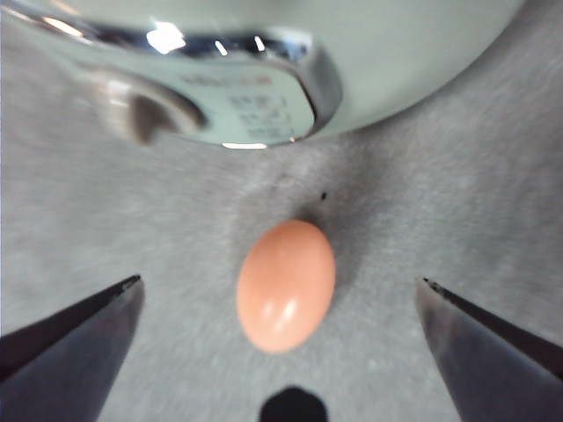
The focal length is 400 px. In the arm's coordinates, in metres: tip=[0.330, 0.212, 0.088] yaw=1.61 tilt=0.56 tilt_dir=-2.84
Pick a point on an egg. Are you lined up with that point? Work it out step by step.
Egg: pixel (285, 283)
Going straight down, the gripper lands at: (300, 284)
Error right in the image ≈ -0.007 m
Error up in the image ≈ 0.000 m
Image right, in the arm's axes = (cos(yaw), sin(yaw)) = (cos(1.61), sin(1.61)) = (-0.039, 0.999)
Image up, in the arm's axes = (-sin(yaw), cos(yaw)) = (-0.999, -0.039)
Move = error right · image right + error up · image up = -0.007 · (-0.039, 0.999) + 0.000 · (-0.999, -0.039) = (0.000, -0.007) m
Goal = tip + move = (0.330, 0.212) + (0.000, -0.007) = (0.330, 0.205) m
Length of the move = √(0.000² + (-0.007)²) = 0.007 m
Lined up (within 0.02 m)? 0.007 < 0.02, so yes
